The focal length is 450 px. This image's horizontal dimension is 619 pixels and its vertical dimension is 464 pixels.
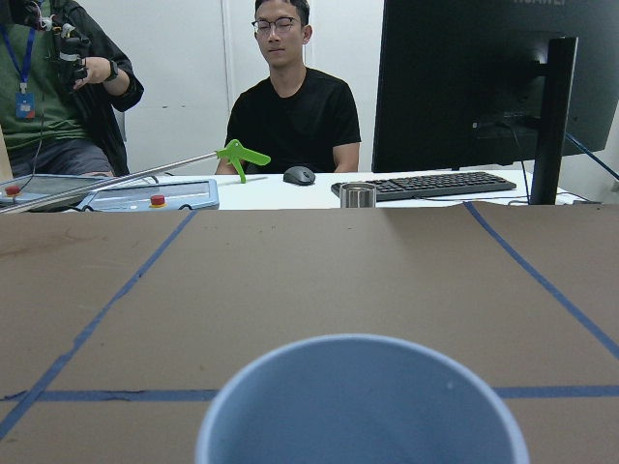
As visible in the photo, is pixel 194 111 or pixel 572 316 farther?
pixel 194 111

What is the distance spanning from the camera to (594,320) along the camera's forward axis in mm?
360

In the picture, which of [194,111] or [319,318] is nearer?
[319,318]

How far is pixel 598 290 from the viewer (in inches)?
16.07

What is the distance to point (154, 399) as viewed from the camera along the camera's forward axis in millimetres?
282

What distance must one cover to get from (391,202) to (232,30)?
174.7 centimetres

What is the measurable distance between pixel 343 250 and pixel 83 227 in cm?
35.8

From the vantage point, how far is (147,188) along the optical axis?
1087 mm

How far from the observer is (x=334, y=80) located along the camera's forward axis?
5.084 feet

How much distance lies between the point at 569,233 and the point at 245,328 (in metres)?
0.424

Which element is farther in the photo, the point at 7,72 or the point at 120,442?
the point at 7,72

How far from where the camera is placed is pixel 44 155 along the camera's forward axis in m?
1.518

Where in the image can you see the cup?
(362,407)

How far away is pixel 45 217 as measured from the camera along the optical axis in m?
0.650

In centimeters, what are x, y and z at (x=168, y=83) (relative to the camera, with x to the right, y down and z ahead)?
(-77.2, -80.1, 243.5)

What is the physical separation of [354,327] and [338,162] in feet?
4.017

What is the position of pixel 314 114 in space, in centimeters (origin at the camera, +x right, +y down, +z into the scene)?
(1.4, -39.6, 152.4)

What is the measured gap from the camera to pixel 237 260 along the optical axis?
48.9cm
